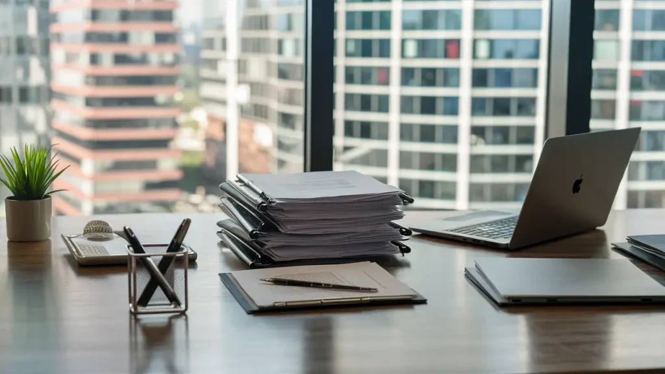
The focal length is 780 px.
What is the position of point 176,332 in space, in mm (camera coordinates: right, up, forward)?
(-199, -185, 990)

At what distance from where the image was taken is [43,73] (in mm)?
2408

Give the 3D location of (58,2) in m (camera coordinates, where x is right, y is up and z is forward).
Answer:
(-0.84, 0.57, 2.40)

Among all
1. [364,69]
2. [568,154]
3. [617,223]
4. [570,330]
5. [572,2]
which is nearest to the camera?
[570,330]

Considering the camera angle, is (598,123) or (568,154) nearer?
(568,154)

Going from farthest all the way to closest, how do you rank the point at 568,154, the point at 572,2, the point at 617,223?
the point at 572,2 → the point at 617,223 → the point at 568,154

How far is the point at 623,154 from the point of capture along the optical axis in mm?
1646

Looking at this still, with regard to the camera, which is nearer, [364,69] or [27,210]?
[27,210]

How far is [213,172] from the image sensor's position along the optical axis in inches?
99.4

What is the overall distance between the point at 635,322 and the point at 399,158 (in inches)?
68.1

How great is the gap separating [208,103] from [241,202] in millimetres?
1133

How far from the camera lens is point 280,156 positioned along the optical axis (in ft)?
8.30

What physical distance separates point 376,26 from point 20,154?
125 cm

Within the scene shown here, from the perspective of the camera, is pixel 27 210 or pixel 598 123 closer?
pixel 27 210

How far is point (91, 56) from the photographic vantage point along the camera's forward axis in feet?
7.97

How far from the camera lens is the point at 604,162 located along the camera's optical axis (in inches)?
62.6

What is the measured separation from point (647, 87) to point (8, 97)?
2.21 metres

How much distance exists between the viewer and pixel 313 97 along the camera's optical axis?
83.8 inches

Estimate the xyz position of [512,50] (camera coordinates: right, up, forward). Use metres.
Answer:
(0.64, 0.49, 2.78)

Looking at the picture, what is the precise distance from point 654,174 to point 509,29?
2.61 feet

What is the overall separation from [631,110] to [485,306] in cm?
198

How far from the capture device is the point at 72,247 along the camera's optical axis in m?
1.40

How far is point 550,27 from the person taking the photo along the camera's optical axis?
2.40m
